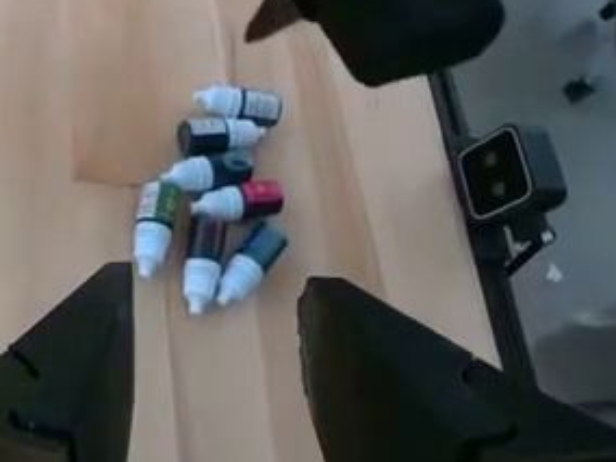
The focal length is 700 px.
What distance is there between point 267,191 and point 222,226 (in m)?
0.032

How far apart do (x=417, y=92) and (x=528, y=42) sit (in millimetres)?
1575

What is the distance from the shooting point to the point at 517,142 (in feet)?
1.333

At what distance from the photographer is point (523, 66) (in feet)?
6.127

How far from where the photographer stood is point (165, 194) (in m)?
0.336

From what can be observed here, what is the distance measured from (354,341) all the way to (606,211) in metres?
1.856

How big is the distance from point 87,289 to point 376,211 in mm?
329

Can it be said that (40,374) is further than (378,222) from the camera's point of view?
No

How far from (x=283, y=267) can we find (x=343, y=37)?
0.502 ft

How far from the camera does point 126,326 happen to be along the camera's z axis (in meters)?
0.082

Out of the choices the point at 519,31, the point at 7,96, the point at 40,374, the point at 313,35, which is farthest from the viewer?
the point at 519,31

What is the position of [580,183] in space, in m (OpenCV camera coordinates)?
(0.623, -0.118, 1.806)

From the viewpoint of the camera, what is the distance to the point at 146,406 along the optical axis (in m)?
0.317

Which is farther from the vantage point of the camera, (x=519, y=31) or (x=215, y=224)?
(x=519, y=31)

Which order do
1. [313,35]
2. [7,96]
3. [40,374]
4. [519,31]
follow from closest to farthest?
[40,374] < [7,96] < [313,35] < [519,31]

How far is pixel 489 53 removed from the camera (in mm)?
1829

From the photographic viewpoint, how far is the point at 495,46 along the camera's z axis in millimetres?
1847

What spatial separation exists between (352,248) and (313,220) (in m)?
0.026

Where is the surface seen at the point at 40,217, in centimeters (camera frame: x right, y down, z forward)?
(-12.8, -0.6, 32.1)

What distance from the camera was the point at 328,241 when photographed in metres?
0.391

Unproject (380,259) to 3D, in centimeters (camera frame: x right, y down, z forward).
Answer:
(3.7, 1.5, 40.3)

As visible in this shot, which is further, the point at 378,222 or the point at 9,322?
the point at 378,222

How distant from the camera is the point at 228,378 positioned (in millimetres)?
340
